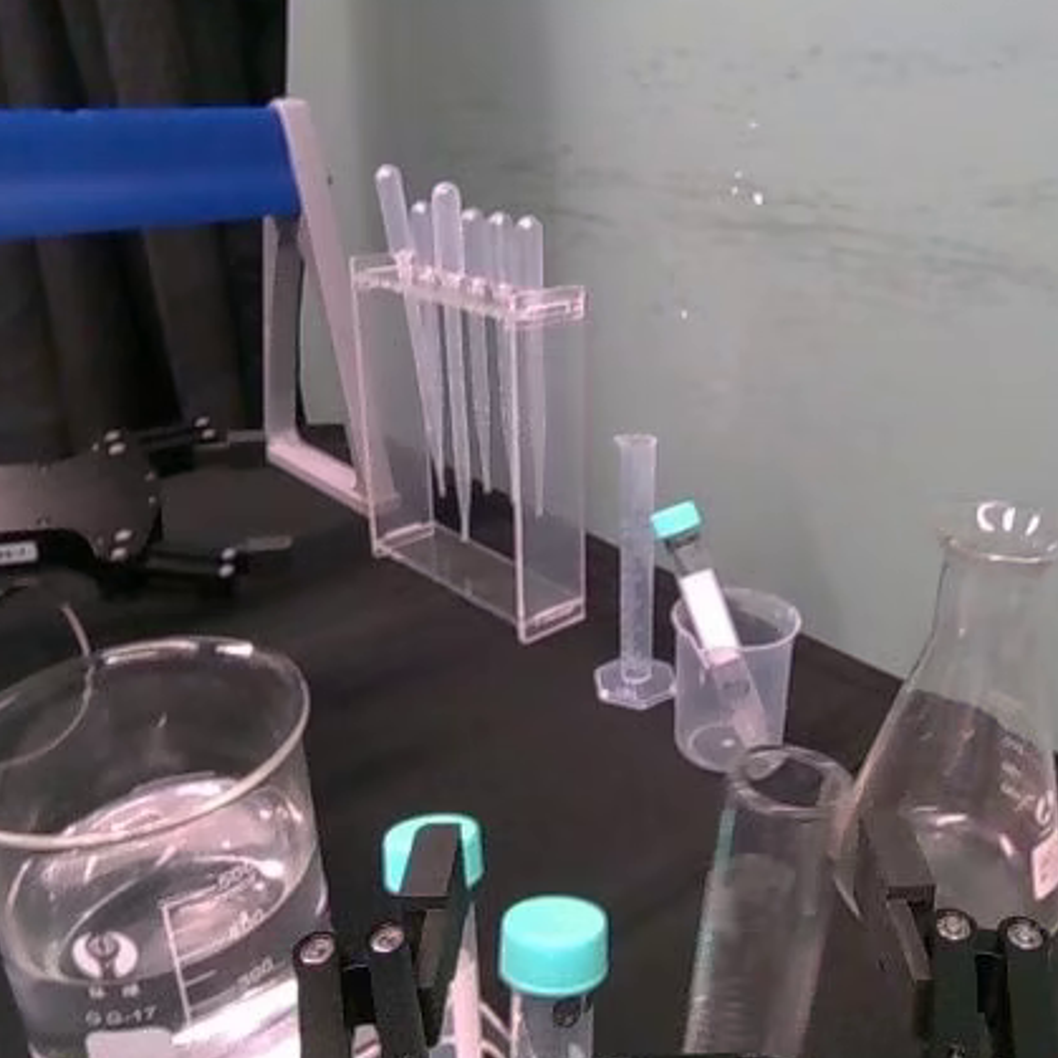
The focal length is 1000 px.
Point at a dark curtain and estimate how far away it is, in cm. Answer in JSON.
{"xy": [16, 8], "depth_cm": 91.7}
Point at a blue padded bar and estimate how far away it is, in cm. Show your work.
Location: (39, 172)
Endpoints: (48, 109), (50, 235)
Span in pixels = sqrt((50 - 48)**2 + (235 - 109)**2) = 126 px
Physical span ~ 7.1 cm
Distance = focal length * physical span / span in pixels = 1000 * 7.1 / 126 = 56.3 cm
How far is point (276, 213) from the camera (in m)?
0.651
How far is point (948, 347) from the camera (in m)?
0.729
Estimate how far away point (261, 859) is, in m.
0.265
